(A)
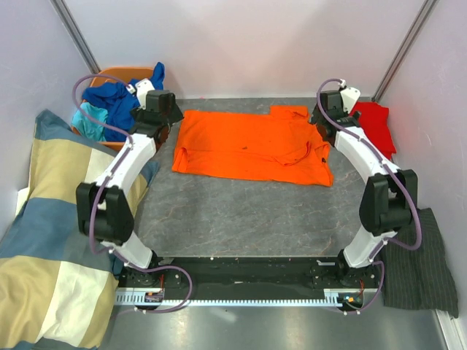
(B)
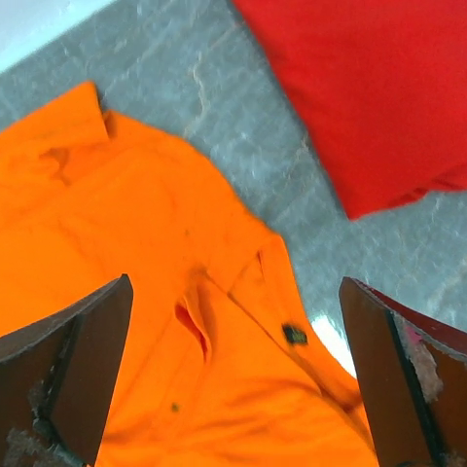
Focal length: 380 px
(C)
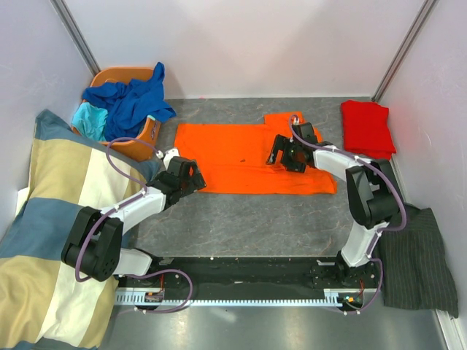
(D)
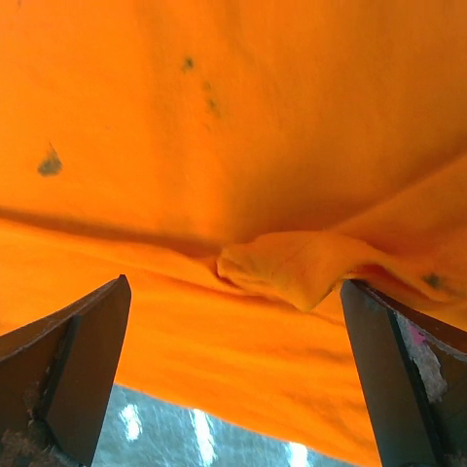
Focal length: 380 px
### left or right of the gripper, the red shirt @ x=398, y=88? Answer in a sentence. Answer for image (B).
Relative to the gripper, the red shirt @ x=398, y=88 is on the right.

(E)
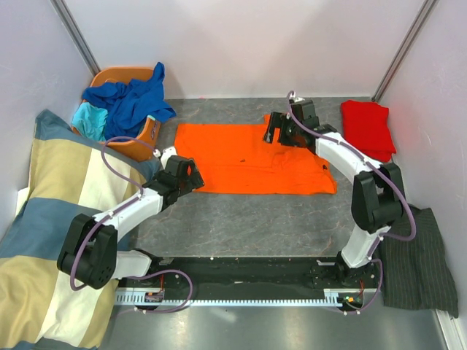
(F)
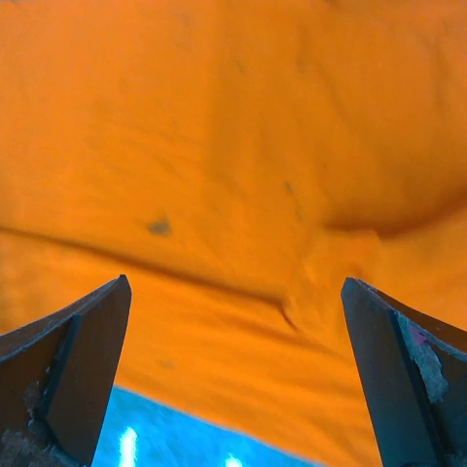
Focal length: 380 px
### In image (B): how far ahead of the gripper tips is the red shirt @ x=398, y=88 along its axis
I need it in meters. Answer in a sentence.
The remaining forward travel before the fingers are even with the red shirt @ x=398, y=88 is 0.198 m.

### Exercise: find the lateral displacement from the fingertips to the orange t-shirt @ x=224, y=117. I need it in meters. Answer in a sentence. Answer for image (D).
The lateral shift required before the jaws line up with the orange t-shirt @ x=224, y=117 is 0.004 m left.

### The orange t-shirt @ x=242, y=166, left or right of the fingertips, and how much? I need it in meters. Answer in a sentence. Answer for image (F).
Laterally, the orange t-shirt @ x=242, y=166 lies away from the gripper tips by 0.004 m right.

